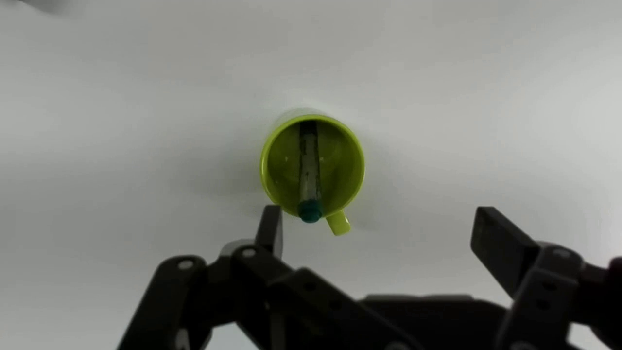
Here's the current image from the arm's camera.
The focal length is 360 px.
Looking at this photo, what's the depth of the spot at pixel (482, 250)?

Maybe 153 mm.

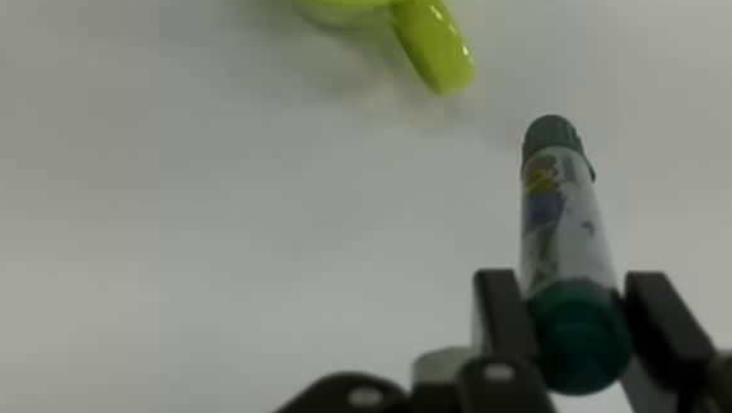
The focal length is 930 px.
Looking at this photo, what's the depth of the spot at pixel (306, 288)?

Maybe 410 mm.

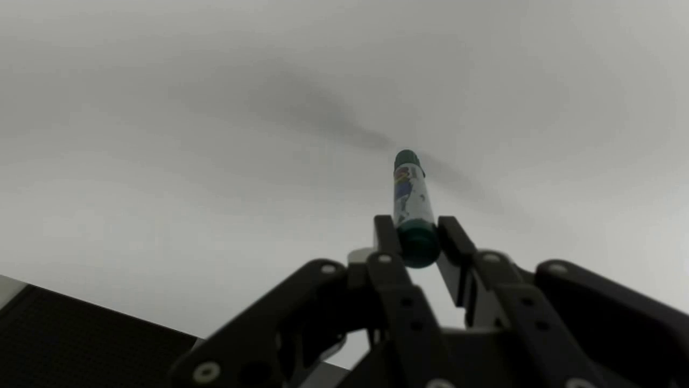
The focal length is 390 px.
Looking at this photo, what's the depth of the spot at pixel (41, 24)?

Maybe 268 mm.

